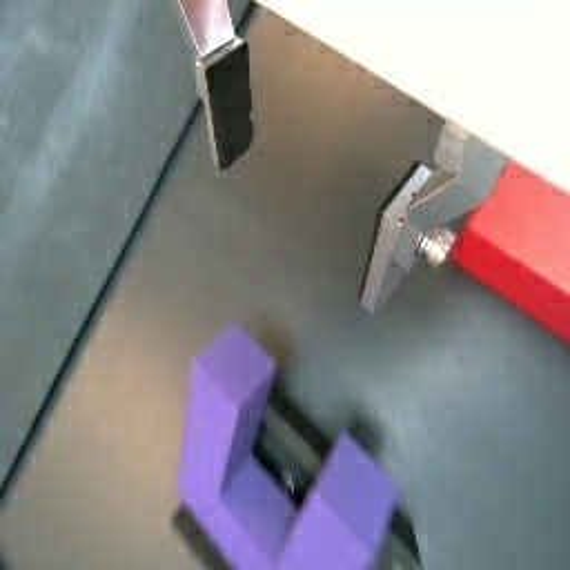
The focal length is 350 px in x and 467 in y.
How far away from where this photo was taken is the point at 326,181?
25.7 cm

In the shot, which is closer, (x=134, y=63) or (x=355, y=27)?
(x=355, y=27)

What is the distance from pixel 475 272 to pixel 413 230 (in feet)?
0.47

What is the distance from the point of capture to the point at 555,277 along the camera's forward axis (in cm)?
16.2

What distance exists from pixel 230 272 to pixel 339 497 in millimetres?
158

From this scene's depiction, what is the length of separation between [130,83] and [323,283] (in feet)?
0.63

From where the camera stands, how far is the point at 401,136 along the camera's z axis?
246mm

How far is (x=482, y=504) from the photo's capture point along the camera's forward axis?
0.20 metres

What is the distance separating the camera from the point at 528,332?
0.681 ft

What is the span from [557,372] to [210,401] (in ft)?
0.65

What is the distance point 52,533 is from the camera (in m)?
0.28

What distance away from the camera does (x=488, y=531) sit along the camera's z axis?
20.0 cm

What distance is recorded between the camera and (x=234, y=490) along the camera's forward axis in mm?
198

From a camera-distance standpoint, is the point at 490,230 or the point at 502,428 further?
the point at 502,428

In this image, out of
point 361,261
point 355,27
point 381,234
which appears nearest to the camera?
point 355,27

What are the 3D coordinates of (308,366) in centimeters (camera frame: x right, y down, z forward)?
(2.1, 4.3, 24.1)

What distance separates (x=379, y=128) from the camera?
9.88 inches

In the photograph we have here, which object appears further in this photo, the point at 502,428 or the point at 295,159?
the point at 295,159

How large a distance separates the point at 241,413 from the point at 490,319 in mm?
161

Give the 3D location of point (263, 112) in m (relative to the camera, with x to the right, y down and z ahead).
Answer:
(-0.012, -0.104, 0.279)

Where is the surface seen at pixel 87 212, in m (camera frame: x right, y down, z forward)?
(-0.153, -0.043, 0.277)

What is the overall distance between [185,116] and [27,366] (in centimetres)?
20.1

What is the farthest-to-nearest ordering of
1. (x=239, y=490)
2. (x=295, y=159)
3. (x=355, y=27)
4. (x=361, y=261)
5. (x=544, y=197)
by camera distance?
(x=295, y=159), (x=361, y=261), (x=239, y=490), (x=544, y=197), (x=355, y=27)
